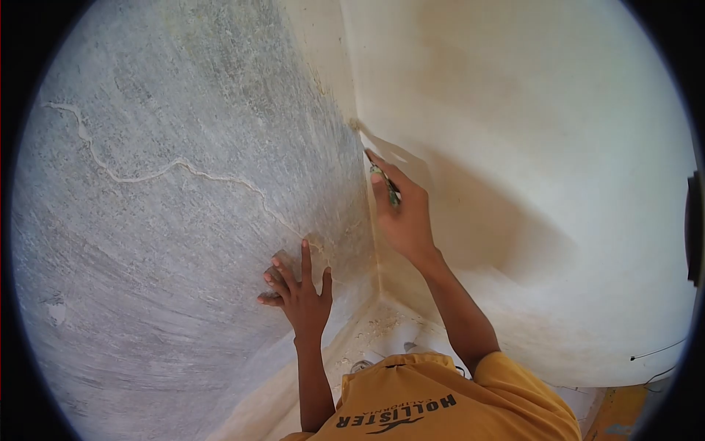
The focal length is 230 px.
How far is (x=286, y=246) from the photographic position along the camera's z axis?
0.344m

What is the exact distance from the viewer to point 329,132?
29.4cm

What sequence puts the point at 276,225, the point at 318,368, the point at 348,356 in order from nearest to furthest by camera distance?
the point at 276,225, the point at 318,368, the point at 348,356

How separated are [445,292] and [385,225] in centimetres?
13.2

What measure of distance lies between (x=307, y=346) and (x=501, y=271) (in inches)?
17.27

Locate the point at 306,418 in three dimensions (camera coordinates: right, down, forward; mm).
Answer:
(-107, 396, 339)

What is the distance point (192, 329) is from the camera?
0.228m

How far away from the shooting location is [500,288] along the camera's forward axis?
489 millimetres

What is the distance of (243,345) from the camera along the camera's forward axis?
36.1 cm

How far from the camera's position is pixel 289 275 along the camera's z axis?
1.197ft

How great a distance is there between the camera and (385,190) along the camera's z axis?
29.6cm

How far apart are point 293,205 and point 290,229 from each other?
43mm

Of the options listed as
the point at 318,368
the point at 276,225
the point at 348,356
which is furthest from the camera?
the point at 348,356

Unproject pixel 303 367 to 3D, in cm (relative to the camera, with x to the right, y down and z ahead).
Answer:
(-10.5, 27.1, 37.3)

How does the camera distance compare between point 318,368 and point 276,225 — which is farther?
point 318,368

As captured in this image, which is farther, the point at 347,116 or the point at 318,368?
the point at 318,368

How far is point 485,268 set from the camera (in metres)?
0.462

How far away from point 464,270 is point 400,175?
0.381m

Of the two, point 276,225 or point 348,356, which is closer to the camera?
point 276,225

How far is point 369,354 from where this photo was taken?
139.4 cm

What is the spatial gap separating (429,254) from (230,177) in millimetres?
253

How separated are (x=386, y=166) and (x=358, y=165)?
0.398ft

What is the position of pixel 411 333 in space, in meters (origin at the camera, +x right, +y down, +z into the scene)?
(0.374, 0.733, 1.432)
